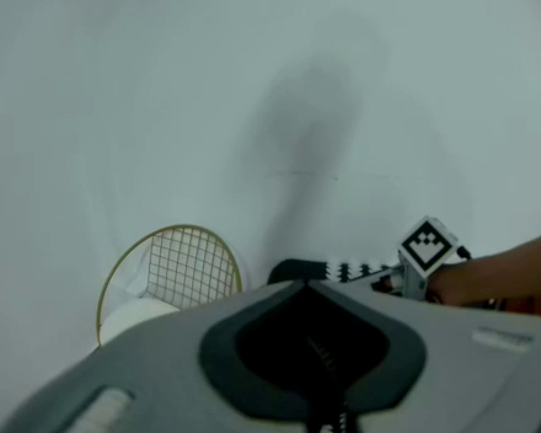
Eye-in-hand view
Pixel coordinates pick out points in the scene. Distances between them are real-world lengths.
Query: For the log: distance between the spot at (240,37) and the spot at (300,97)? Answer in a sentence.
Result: The segment joining the spot at (240,37) and the spot at (300,97) has a length of 11.6 inches.
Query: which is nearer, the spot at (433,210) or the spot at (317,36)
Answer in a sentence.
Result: The nearer to the camera, of the spot at (433,210) and the spot at (317,36), is the spot at (317,36).
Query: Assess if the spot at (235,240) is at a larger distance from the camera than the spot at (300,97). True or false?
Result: True.
